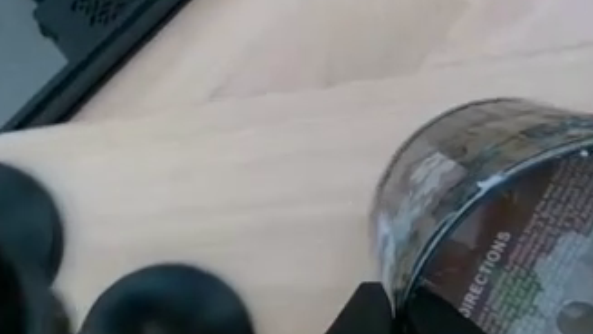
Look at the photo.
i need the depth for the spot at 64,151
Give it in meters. 0.248 m
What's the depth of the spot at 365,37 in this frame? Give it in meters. 0.433 m
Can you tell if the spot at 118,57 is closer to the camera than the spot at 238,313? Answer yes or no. no
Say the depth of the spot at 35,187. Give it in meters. 0.236 m
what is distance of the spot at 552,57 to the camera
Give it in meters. 0.270 m
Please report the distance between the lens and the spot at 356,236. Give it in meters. 0.244 m
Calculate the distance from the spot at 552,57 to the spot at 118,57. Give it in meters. 0.272 m
